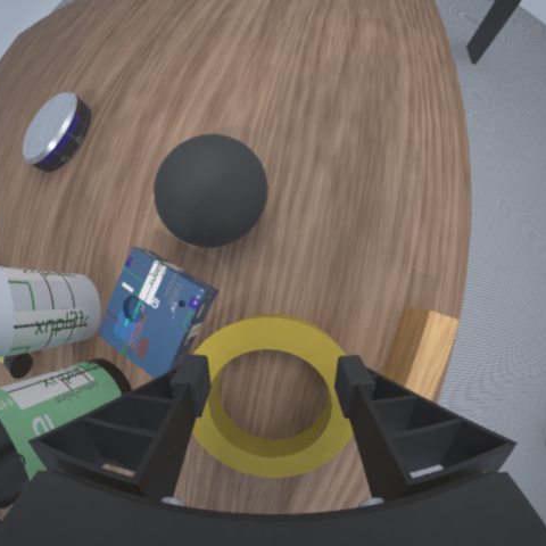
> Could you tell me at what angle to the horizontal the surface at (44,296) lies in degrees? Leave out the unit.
90
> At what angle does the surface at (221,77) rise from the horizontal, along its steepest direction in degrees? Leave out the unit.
0
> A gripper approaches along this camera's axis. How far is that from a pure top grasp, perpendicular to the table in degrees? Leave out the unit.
6
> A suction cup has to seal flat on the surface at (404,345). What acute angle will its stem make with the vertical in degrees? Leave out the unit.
90
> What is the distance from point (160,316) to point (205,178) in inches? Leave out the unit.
3
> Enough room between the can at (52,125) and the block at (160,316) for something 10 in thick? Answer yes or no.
No.
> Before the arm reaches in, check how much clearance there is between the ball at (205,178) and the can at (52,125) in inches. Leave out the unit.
6
